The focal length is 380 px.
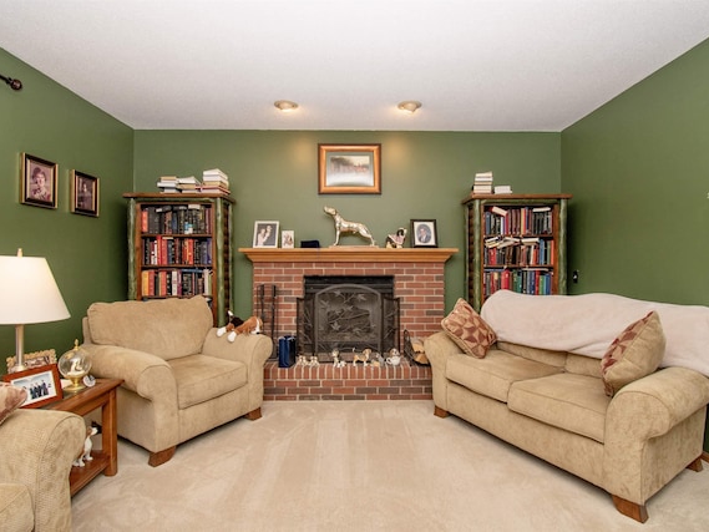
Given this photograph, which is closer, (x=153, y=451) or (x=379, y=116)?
(x=153, y=451)

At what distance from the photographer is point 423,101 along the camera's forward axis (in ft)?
10.2

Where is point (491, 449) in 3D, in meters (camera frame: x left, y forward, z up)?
(-0.83, 2.31, -1.11)

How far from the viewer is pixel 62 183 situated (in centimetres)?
285

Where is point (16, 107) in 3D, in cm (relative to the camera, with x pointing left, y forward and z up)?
(218, 246, 102)

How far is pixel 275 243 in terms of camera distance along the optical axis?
12.0 feet

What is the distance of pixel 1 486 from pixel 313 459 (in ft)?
4.51

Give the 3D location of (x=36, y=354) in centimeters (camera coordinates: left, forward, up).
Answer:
(191, 229, -53)

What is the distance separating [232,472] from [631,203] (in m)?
3.27

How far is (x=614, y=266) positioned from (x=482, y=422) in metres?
1.74

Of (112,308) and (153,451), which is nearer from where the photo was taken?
(153,451)

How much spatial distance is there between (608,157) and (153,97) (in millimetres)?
3710

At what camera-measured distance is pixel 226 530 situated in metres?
1.61

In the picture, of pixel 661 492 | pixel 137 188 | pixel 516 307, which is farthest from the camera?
pixel 137 188

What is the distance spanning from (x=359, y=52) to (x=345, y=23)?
0.31 meters

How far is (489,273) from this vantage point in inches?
143

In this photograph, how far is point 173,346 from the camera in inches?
109

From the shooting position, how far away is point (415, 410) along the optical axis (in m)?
2.92

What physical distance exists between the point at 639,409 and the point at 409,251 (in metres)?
2.12

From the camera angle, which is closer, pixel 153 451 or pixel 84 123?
pixel 153 451

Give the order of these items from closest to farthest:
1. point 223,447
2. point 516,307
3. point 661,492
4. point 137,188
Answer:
point 661,492 < point 223,447 < point 516,307 < point 137,188

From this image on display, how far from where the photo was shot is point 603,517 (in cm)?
170

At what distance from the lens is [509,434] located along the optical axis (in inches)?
88.8
